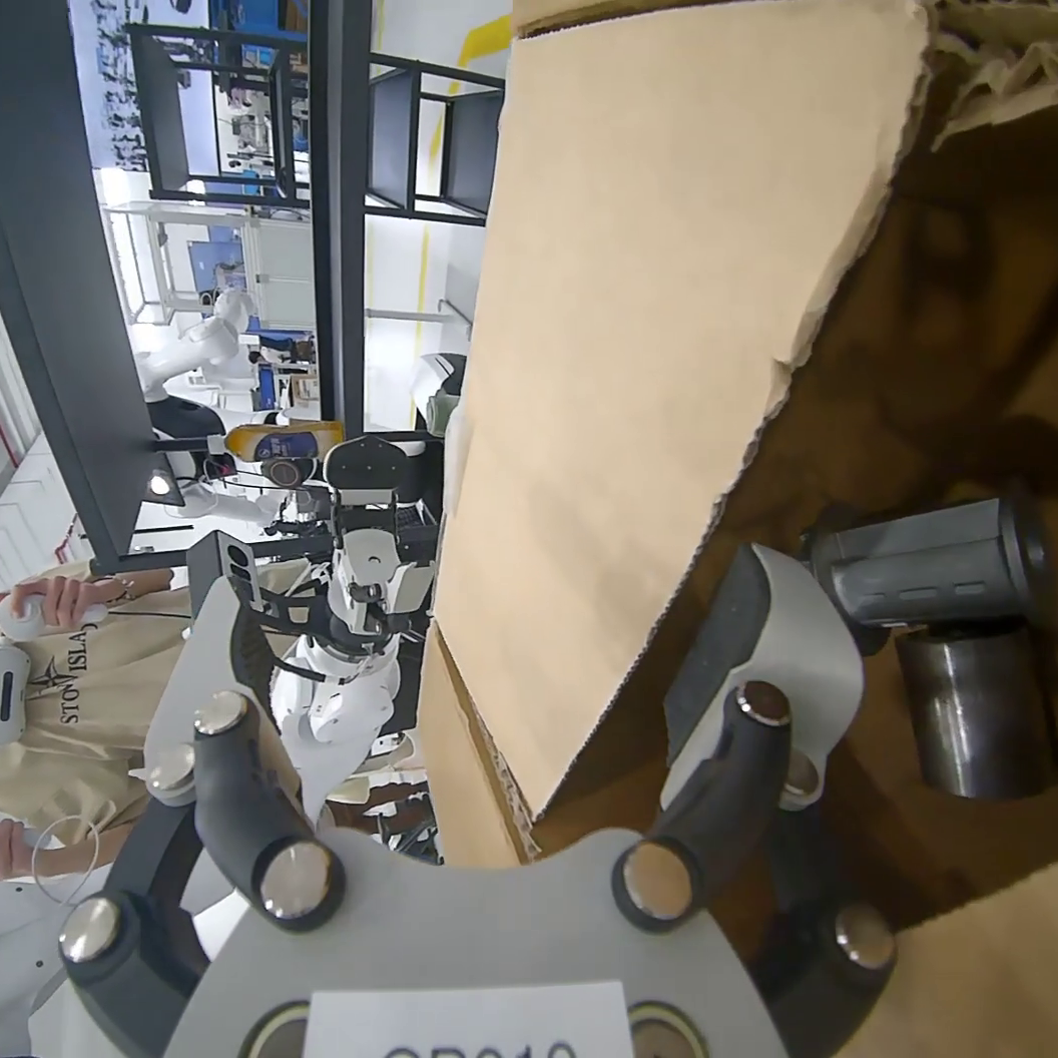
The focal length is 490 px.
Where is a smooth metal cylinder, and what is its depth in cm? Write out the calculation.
Pixel: (980, 717)
Opposite edges: (962, 633), (996, 798)
Size in pixels = √((996 - 962)² + (798 - 633)²) = 168 px
Physical size ≈ 5.1 cm
Distance = focal length × physical size / size in pixels = 490 × 5.1 / 168 = 14.9 cm
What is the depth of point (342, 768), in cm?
46.9
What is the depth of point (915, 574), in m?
0.153
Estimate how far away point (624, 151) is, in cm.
9.9
